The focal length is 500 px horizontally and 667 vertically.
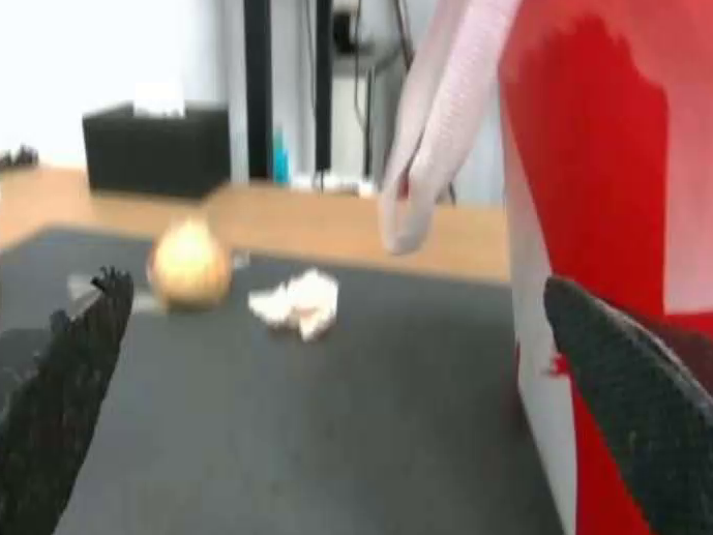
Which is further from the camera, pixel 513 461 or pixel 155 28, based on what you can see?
pixel 155 28

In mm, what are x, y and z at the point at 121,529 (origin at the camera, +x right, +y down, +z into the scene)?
(-143, 120, 289)

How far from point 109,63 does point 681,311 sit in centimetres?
92.2

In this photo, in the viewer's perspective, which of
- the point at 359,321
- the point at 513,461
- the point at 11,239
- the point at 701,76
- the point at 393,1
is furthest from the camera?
the point at 393,1

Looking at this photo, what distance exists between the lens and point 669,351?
97mm

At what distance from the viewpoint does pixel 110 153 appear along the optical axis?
76.2 cm

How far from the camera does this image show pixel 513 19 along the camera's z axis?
194 millimetres

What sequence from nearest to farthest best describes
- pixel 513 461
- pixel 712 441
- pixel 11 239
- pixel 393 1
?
pixel 712 441 → pixel 513 461 → pixel 11 239 → pixel 393 1

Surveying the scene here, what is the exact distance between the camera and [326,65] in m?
1.455

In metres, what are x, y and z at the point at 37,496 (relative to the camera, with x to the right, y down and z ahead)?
(-0.054, 0.029, 0.079)

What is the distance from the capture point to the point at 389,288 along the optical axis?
1.831 feet

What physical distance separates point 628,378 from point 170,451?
1.026ft

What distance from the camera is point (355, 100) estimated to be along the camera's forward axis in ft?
6.159

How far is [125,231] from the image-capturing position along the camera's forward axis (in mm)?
663

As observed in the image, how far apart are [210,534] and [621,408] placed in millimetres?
254

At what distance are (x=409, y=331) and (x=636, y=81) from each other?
13.10 inches

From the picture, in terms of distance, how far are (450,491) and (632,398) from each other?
0.249 metres

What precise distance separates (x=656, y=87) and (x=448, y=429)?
0.253 metres

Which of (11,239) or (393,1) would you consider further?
(393,1)

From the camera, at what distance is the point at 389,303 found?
52.8cm

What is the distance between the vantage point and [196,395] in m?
0.392

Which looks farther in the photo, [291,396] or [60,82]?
[60,82]

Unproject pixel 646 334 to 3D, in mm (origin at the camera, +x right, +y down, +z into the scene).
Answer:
(55, 10, 102)
